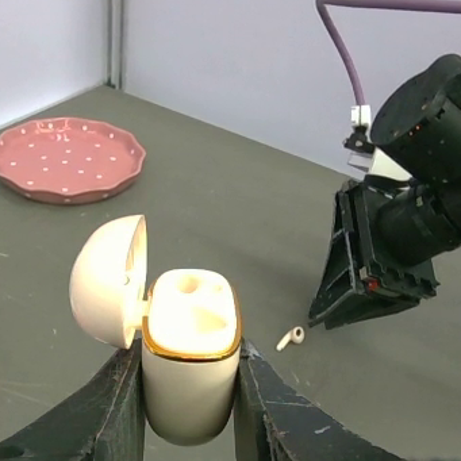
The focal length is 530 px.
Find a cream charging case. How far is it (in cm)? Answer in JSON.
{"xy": [187, 318], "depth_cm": 12.3}
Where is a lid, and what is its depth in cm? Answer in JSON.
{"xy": [108, 272], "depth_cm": 11.2}
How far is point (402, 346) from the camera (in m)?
0.515
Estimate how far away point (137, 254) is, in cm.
12.8
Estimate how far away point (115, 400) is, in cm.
9.9
